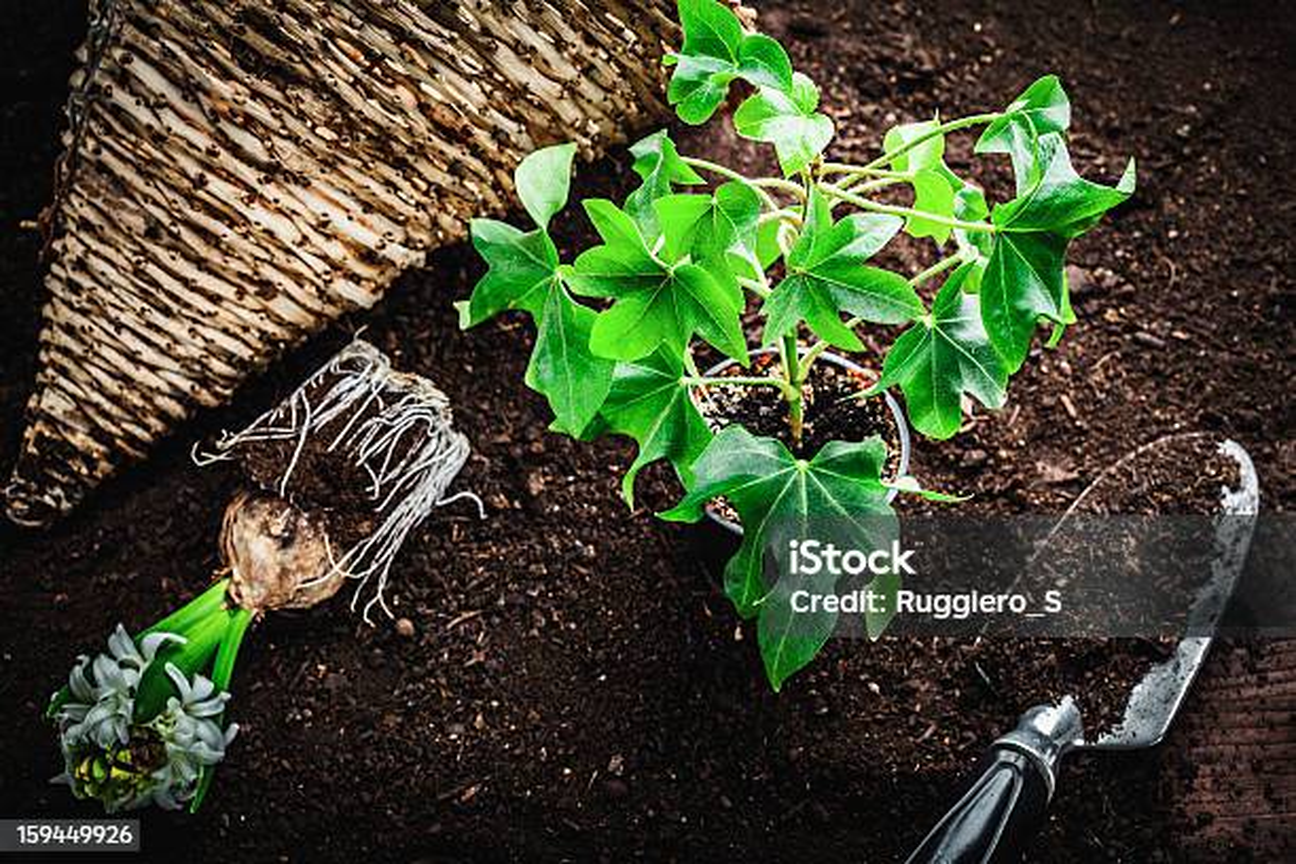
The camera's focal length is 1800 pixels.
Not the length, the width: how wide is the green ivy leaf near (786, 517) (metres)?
0.090 m
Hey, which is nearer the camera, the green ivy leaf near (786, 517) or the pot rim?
The green ivy leaf
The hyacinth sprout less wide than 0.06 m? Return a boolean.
False
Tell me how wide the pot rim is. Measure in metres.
0.092 m
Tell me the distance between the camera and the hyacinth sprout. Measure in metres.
0.830 m
